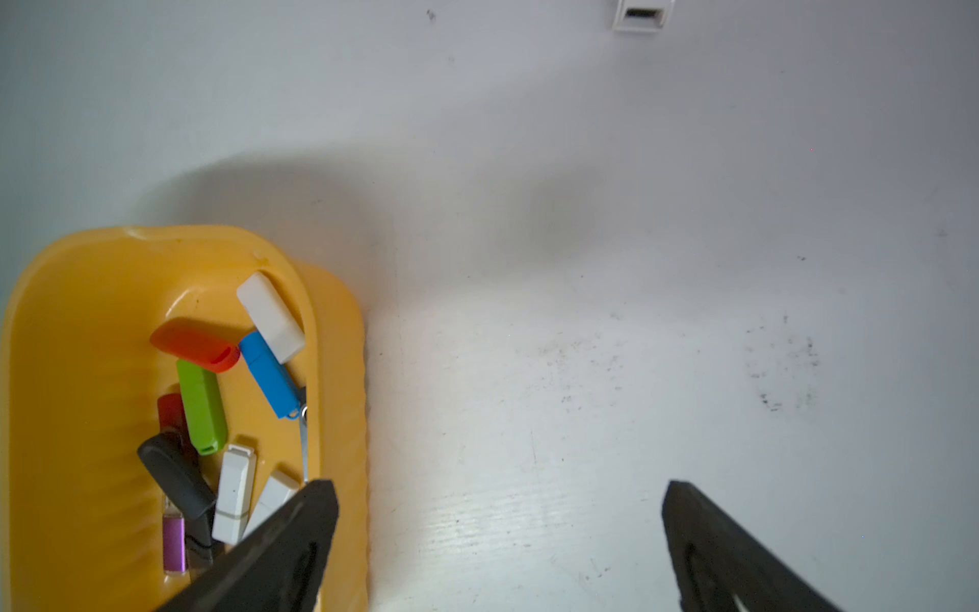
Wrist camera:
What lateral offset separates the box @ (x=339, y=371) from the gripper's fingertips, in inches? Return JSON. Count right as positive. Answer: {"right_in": -2.9}
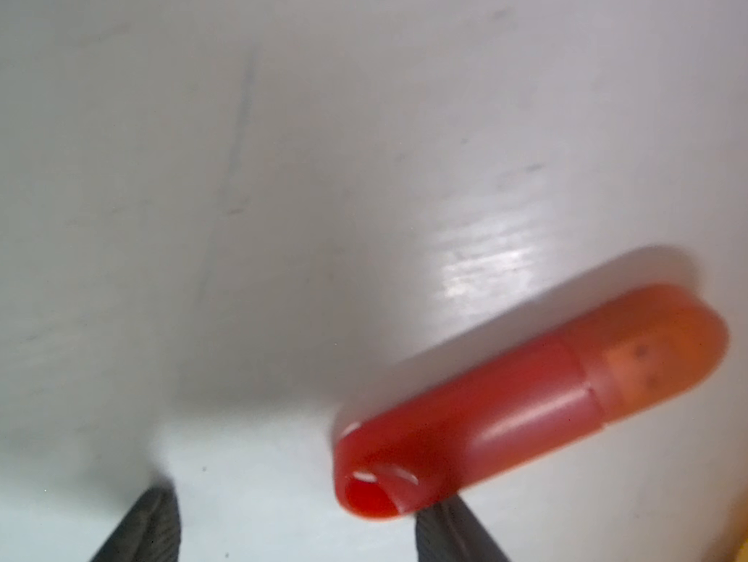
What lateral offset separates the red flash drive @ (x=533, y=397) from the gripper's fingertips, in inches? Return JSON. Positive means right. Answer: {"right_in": 1.4}
